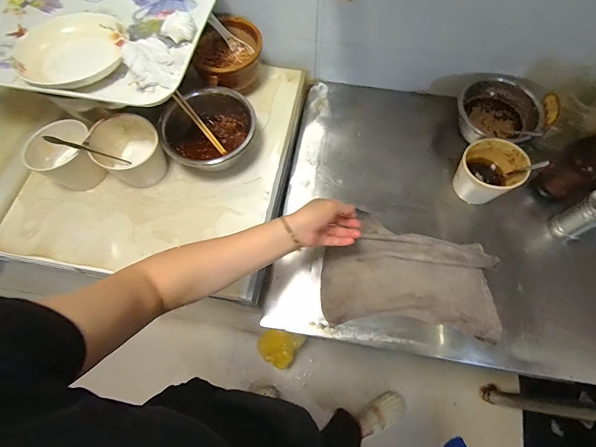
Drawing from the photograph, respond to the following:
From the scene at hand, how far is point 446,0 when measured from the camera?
0.62 metres

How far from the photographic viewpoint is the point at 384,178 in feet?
2.40

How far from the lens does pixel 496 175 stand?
2.274 feet

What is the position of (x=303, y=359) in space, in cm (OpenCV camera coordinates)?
(2.0, 51.5, 135.1)

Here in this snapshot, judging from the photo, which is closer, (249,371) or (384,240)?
(384,240)

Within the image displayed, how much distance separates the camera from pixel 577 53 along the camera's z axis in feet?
2.14

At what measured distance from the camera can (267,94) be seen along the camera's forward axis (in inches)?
30.21

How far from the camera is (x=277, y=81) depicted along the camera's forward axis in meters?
0.78

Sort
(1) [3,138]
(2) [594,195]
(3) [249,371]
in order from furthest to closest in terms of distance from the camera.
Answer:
(3) [249,371] > (1) [3,138] > (2) [594,195]

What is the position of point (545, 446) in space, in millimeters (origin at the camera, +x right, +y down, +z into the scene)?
(841, 755, 1217)

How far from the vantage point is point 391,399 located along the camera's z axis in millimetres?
1206

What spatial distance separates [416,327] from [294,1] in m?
0.73

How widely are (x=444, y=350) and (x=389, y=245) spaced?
0.21m

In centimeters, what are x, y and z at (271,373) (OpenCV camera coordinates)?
(-9.7, 56.0, 133.9)

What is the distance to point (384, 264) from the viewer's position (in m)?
0.67

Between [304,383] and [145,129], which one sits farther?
[304,383]

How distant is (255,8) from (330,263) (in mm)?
592

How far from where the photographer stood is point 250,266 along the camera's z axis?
47.0 centimetres

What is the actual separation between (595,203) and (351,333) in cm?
48.7

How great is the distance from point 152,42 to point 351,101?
1.431ft

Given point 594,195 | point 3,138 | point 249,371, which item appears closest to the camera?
point 594,195

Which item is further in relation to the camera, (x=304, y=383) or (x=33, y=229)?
(x=304, y=383)

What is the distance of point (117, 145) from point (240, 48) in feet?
1.08
